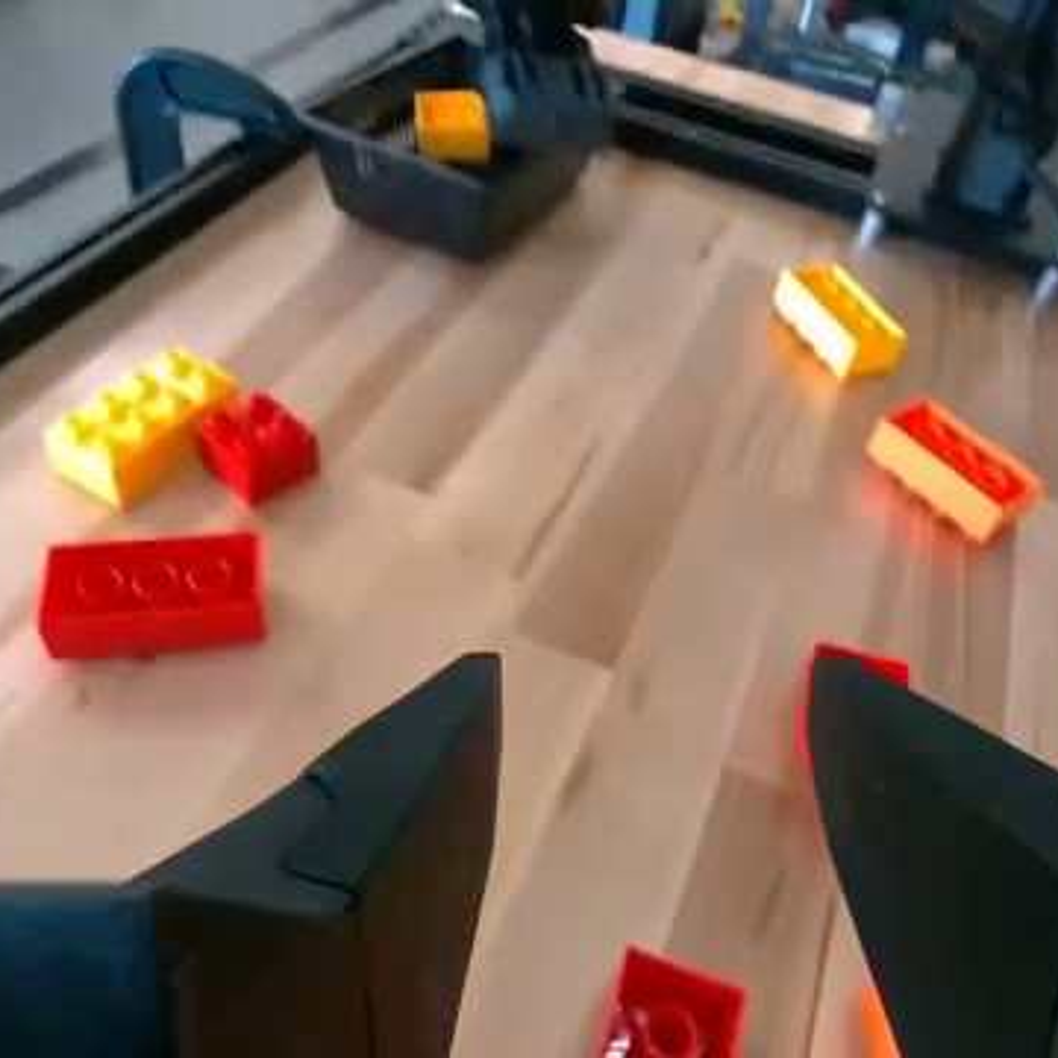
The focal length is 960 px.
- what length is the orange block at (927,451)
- Somewhere around 6.9 centimeters.
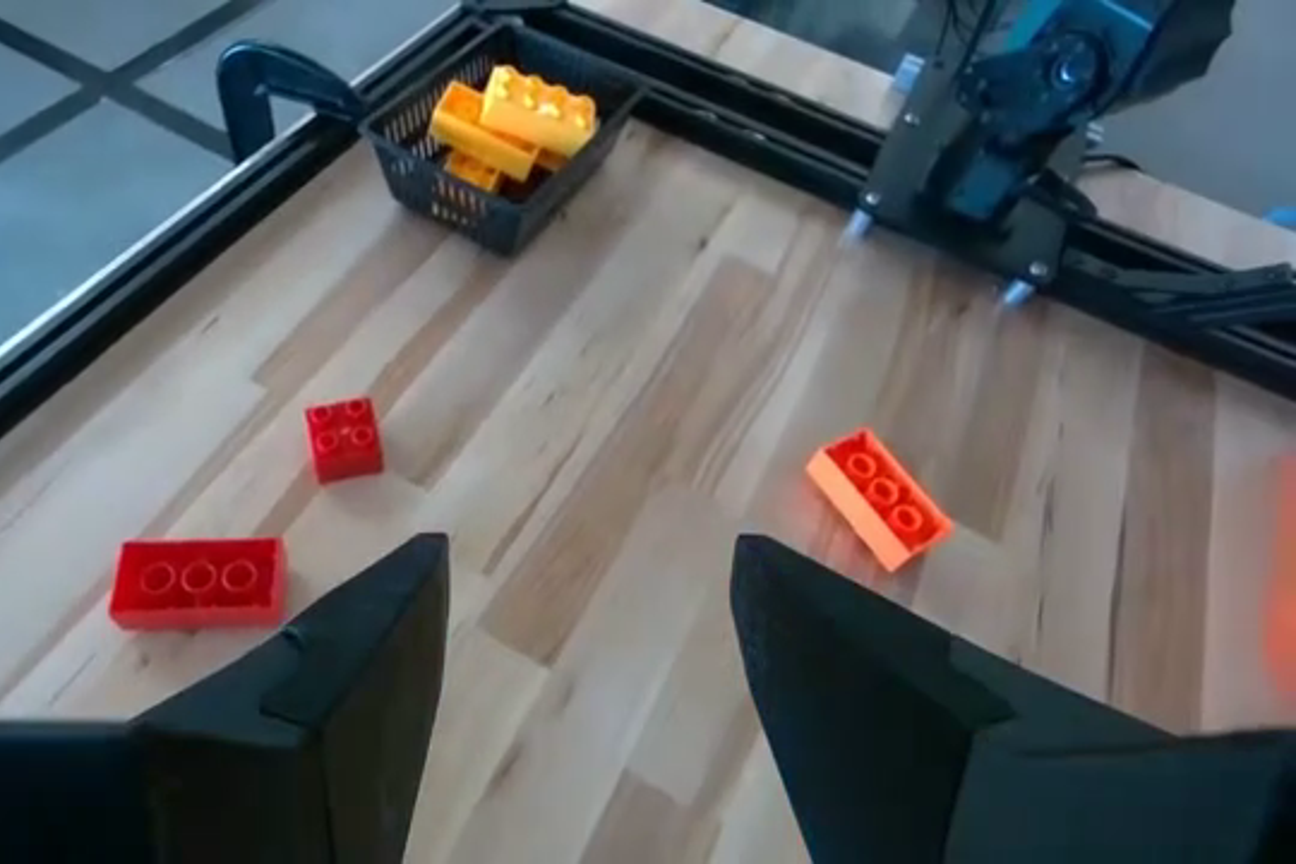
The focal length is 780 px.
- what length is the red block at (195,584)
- Somewhere around 6.7 centimeters.
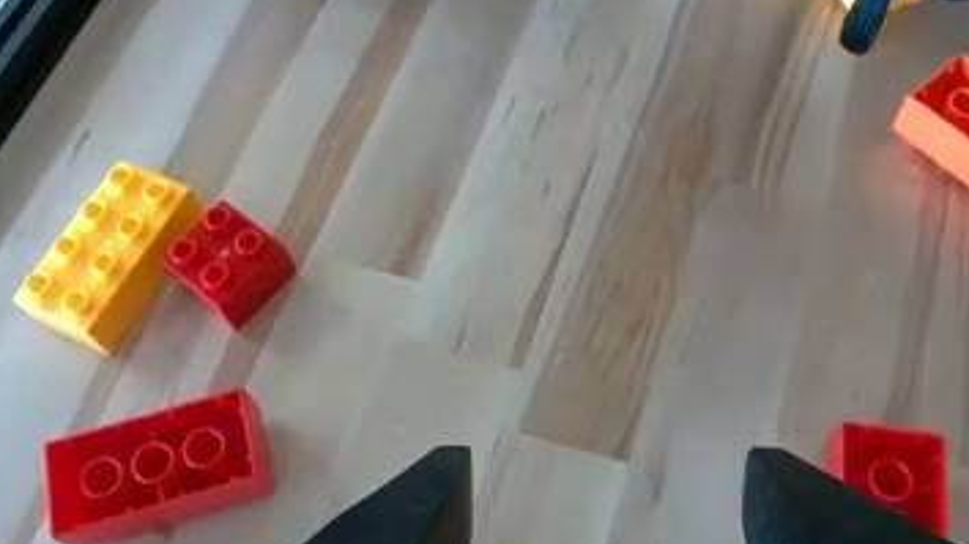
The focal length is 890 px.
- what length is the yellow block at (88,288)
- Somewhere around 6.5 centimeters.
